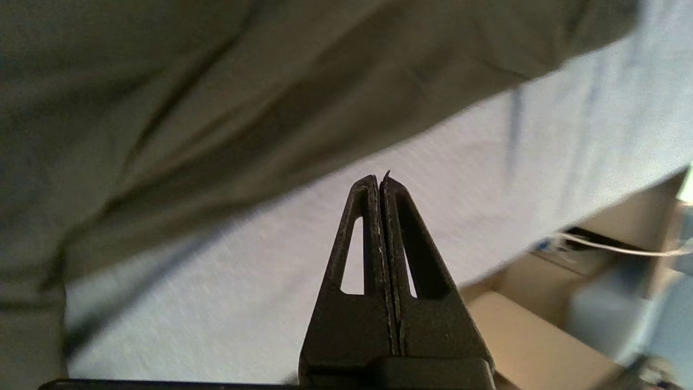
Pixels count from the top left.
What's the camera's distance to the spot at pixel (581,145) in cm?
34.5 centimeters
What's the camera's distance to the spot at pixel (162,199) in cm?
13.7 centimeters
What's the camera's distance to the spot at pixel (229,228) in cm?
17.0 centimeters
